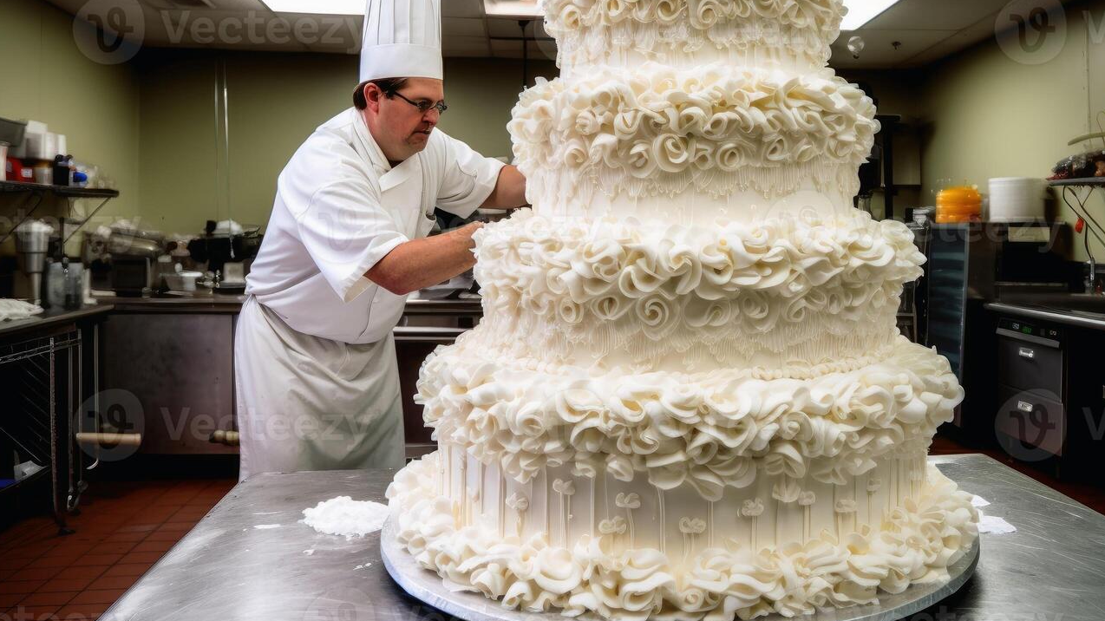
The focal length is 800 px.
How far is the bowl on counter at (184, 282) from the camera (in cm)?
596.9
